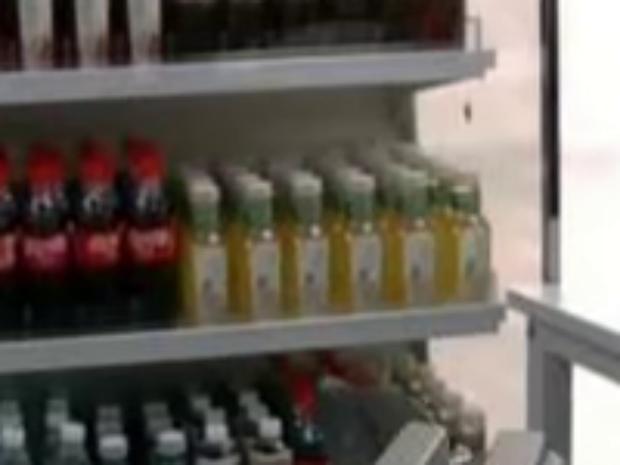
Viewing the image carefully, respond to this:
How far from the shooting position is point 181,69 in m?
1.343

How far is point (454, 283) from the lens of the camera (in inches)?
58.88

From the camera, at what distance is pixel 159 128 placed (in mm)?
1671

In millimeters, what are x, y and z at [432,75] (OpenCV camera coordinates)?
(159, -216, 1469)

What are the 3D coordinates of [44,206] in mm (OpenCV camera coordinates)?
(-353, -35, 1334)

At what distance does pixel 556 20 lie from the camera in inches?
54.15

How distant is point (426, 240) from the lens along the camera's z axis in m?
1.471

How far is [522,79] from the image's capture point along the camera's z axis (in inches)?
76.87

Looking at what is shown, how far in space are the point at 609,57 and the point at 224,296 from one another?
107.2cm

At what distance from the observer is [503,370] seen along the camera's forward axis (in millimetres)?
2002

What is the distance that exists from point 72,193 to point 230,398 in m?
0.410

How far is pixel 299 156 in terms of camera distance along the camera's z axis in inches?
65.34

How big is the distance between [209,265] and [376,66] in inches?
13.78

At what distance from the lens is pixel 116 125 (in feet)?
5.395

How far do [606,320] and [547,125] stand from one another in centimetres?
30.9

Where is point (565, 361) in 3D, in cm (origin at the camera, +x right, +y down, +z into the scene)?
(29.2, 15.1, 132.2)
